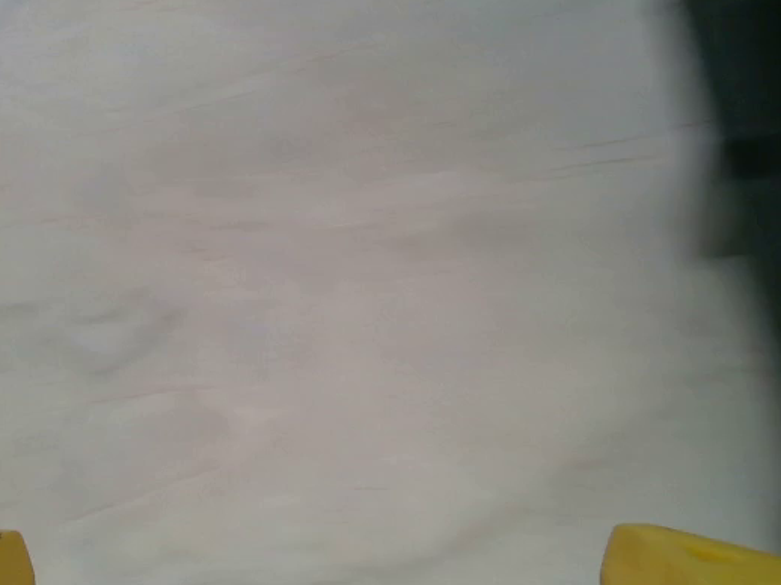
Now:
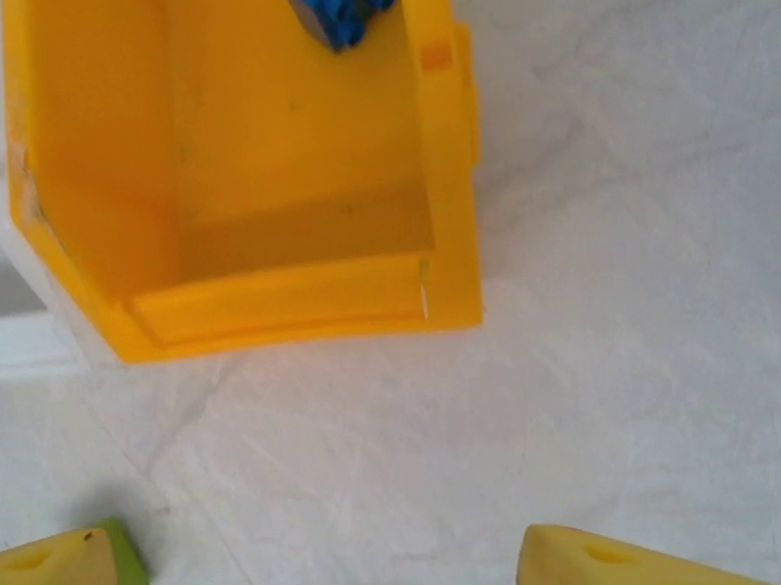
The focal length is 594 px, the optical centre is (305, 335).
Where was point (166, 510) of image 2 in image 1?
out of view
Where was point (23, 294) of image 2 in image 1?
out of view
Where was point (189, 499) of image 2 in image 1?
out of view
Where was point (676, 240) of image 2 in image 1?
out of view
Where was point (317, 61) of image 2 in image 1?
out of view
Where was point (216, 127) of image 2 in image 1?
out of view
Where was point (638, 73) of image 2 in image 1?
out of view
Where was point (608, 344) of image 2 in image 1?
out of view
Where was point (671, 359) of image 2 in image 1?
out of view
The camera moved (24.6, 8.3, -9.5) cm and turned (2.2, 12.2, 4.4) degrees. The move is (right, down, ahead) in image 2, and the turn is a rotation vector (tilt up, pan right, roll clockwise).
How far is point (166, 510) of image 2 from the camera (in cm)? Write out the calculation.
In image 1: out of view, so can't triangulate
Depth by eye ~ 23.1 cm
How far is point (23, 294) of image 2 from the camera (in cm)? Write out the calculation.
In image 1: out of view, so can't triangulate
Depth by eye ~ 25.5 cm
